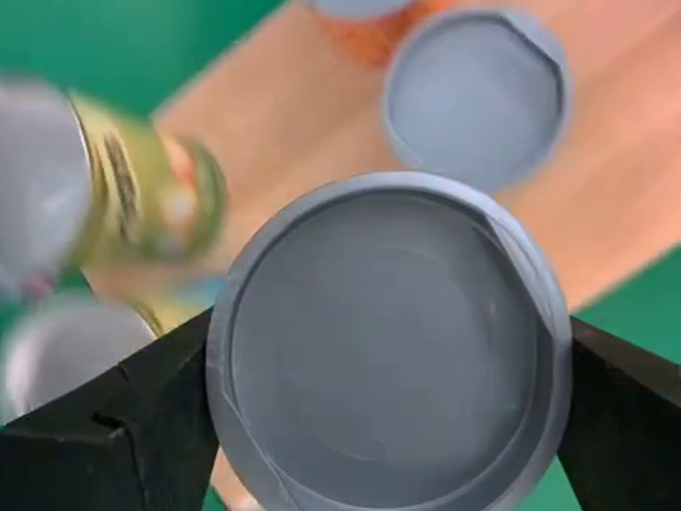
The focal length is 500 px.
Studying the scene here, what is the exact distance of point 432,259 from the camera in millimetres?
90

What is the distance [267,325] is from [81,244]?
0.102m

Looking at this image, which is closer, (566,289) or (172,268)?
(566,289)

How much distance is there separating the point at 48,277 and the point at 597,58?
0.233 m

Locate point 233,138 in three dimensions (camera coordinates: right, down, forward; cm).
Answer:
(-5.4, -5.9, 24.9)

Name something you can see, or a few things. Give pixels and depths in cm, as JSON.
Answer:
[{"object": "can", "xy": [386, 348], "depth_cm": 9.2}]

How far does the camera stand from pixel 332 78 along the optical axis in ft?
0.778

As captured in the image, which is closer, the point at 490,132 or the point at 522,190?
the point at 490,132

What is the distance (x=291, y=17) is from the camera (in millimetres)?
240

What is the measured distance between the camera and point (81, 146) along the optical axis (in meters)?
0.159

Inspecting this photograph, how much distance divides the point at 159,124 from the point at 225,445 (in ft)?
0.696

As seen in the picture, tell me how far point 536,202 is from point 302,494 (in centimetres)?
17.5

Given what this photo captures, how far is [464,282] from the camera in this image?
90 millimetres

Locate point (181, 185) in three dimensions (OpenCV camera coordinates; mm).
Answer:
(-67, -29, 210)

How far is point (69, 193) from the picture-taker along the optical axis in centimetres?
16.2

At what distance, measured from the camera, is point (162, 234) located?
0.672 feet

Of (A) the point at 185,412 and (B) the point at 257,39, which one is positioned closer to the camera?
(A) the point at 185,412

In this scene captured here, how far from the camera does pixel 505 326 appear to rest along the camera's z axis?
0.295ft
